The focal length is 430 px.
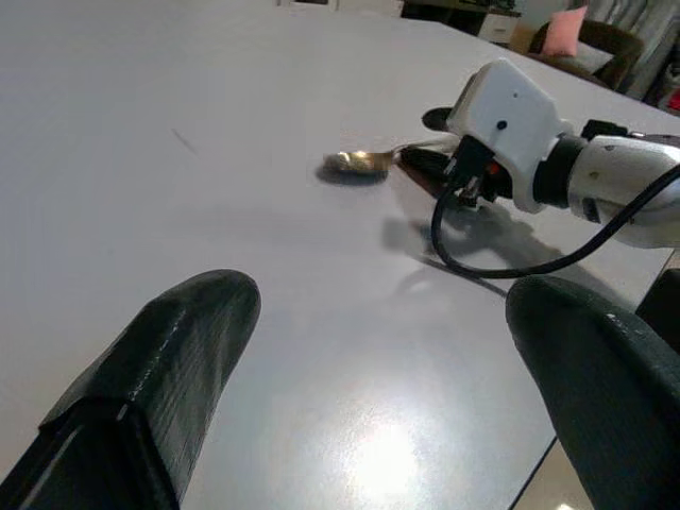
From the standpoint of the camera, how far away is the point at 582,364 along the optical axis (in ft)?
0.251

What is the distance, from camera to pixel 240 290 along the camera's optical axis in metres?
0.094

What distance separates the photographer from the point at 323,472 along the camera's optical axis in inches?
5.85

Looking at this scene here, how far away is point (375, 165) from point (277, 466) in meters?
0.228

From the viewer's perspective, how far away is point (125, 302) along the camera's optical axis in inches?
7.06

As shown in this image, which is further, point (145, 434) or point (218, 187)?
point (218, 187)

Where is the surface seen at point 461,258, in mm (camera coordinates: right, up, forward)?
(73, -3, 271)

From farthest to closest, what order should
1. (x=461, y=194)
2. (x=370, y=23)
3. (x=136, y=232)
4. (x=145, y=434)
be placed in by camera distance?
(x=370, y=23), (x=461, y=194), (x=136, y=232), (x=145, y=434)

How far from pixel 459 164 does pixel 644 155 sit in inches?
4.03

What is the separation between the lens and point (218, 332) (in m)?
0.081

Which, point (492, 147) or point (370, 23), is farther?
point (370, 23)

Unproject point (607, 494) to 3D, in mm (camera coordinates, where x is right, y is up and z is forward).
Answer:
(43, -39, 70)

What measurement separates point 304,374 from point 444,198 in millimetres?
143

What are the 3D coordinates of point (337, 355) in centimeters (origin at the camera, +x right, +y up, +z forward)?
(-0.3, -4.4, 18.8)

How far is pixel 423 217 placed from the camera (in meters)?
0.290

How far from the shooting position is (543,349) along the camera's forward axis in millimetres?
89

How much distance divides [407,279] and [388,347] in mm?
51

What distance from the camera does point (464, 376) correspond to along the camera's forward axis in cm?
19.7

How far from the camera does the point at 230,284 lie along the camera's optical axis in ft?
0.298

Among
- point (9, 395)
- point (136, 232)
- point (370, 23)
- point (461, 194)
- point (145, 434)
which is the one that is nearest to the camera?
point (145, 434)

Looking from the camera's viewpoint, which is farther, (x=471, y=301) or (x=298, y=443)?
(x=471, y=301)

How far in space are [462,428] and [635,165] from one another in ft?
0.592

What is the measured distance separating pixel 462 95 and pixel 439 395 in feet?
0.572
